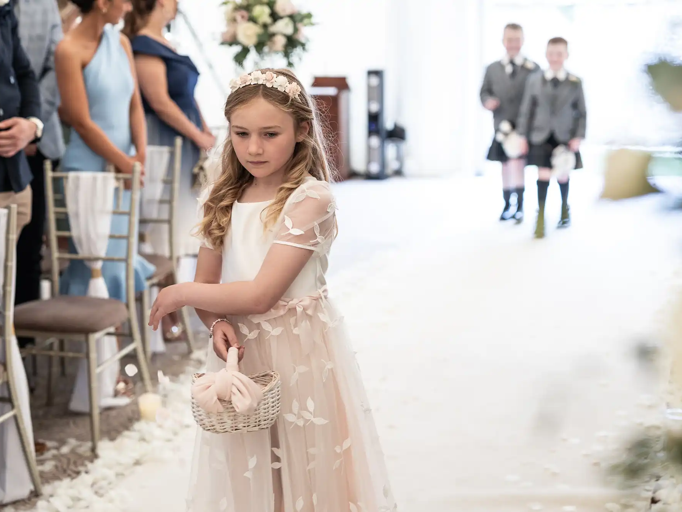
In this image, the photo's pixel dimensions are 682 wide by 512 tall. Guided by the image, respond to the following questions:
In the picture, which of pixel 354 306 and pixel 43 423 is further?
pixel 354 306

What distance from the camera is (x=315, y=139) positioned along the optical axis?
158cm

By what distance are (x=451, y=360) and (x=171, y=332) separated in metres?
1.39

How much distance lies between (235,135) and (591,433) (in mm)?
1899

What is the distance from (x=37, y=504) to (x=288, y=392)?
115 cm

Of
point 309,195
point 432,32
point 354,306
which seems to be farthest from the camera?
point 432,32

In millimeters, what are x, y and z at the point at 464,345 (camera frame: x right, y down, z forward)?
(606, 437, 3931)

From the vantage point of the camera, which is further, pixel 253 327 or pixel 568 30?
pixel 568 30

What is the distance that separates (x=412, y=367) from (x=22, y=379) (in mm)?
1802

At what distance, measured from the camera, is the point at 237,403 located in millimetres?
1272

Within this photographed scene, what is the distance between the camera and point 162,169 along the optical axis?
3.54 meters

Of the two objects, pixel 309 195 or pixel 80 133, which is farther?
pixel 80 133

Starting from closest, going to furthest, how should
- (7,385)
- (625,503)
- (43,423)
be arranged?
1. (625,503)
2. (7,385)
3. (43,423)

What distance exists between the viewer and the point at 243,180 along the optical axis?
5.31 ft

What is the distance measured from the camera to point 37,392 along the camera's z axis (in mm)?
3192

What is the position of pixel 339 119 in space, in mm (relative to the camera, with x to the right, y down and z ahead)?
(-25, -1724, 10094)

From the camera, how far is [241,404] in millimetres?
1271

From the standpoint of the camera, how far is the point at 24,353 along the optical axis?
8.83 feet

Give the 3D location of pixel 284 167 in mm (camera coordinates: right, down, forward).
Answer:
(-111, -174, 1565)

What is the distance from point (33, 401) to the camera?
122 inches

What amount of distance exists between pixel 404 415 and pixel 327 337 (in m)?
1.54

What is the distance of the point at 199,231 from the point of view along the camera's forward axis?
1.56 meters

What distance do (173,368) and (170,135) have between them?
3.64 ft
